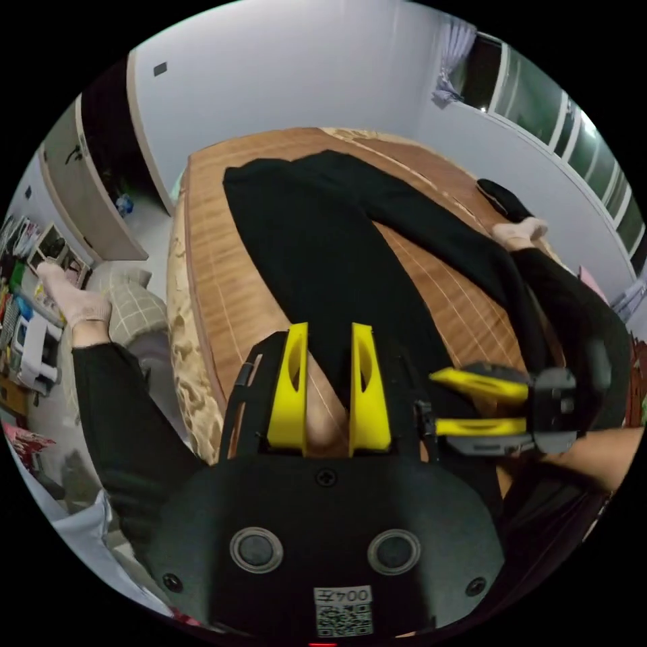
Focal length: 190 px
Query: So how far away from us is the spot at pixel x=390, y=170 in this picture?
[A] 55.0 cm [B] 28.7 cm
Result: [A]
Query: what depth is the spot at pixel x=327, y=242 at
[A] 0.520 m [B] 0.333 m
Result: [B]
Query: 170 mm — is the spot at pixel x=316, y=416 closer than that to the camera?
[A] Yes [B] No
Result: [B]
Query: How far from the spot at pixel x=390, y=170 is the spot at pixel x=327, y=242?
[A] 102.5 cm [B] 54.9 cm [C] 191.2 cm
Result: [B]
